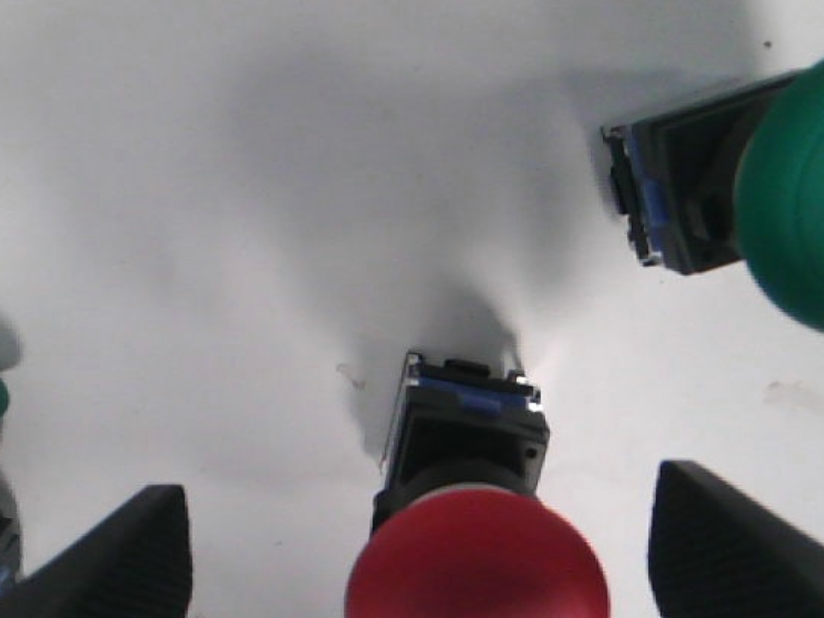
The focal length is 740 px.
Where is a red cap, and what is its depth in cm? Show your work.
Position in the image: (477, 609)
Opposite edges: (346, 604), (608, 604)
Apparent size = 608 - 346 = 262 px
Physical size ≈ 3.9 cm
Depth = focal length · physical size / apparent size = 740 · 3.9 / 262 = 11.0 cm
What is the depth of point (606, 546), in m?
0.199
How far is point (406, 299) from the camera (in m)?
0.181
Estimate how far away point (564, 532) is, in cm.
10.9
